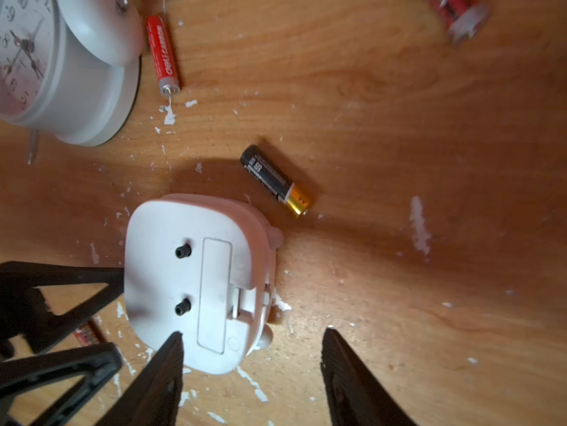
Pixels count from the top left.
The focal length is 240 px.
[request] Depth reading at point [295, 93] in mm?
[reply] 143 mm
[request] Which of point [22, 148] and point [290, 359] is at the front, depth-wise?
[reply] Point [290, 359]
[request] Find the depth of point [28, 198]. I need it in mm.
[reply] 222 mm
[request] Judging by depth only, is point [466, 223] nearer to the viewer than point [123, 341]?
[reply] Yes
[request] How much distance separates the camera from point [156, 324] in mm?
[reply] 138 mm
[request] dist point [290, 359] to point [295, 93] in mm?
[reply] 156 mm
